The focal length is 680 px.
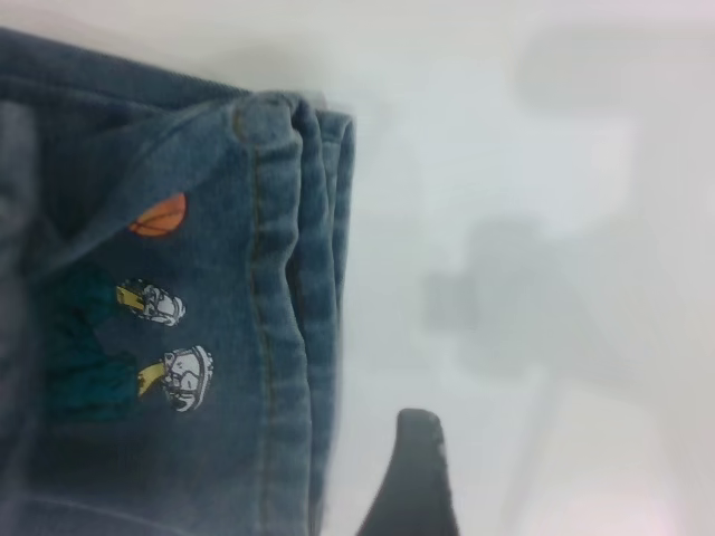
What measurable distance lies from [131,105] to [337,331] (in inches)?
4.44

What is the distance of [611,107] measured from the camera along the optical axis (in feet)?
0.796

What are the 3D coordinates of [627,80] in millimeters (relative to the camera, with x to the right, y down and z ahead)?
(97, -68, 240)

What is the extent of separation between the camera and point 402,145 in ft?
0.835

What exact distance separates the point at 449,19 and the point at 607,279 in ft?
0.364

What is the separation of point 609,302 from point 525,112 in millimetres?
77

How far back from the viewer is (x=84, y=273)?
0.242 meters

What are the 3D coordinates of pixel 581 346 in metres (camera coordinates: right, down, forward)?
(0.087, 0.027, 0.257)

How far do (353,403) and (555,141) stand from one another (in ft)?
0.416

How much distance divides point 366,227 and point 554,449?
113mm

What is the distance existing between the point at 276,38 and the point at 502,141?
0.092 m

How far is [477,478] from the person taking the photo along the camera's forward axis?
270 millimetres

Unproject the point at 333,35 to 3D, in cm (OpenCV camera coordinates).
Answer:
(-0.7, -8.8, 25.1)

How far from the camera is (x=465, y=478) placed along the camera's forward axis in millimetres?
271

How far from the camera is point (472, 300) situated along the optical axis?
0.260 m

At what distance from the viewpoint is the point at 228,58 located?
0.258 metres

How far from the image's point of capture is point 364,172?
0.258 meters

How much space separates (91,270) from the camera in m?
0.243
